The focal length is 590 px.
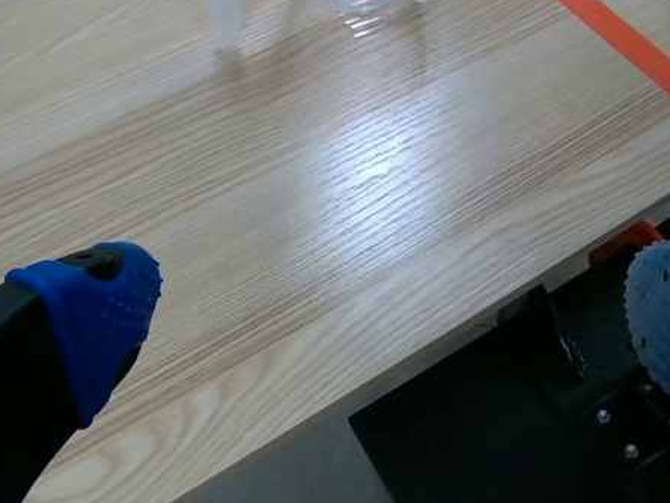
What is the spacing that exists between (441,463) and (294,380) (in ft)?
0.823

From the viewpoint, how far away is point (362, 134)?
31.7 cm

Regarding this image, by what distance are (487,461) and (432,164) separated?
0.265m

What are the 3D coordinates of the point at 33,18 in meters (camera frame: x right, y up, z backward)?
(-0.195, 0.151, -0.381)

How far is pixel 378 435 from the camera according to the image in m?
0.480

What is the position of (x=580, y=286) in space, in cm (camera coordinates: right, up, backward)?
(20.8, -3.0, -49.6)

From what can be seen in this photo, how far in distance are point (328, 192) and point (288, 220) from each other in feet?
0.084

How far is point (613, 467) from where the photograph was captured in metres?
0.430

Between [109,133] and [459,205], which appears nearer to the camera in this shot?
[459,205]

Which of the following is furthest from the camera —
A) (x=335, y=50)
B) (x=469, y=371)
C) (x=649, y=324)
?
(x=469, y=371)

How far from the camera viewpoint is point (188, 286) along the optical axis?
285mm

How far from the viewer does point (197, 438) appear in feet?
0.829

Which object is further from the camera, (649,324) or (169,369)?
(169,369)

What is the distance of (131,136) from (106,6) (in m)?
0.113

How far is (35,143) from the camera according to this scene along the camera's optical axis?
0.333m

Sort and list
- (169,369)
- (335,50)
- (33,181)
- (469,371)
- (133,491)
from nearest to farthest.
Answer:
(133,491)
(169,369)
(33,181)
(335,50)
(469,371)

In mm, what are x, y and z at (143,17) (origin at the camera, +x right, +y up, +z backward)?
(-121, 148, -373)

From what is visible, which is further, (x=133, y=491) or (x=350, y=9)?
(x=350, y=9)

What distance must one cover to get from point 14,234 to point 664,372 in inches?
12.00

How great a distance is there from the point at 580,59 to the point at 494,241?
0.424 feet

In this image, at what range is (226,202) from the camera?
0.305 metres

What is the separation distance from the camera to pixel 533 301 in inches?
18.48

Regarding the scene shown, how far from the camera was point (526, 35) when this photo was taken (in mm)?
340
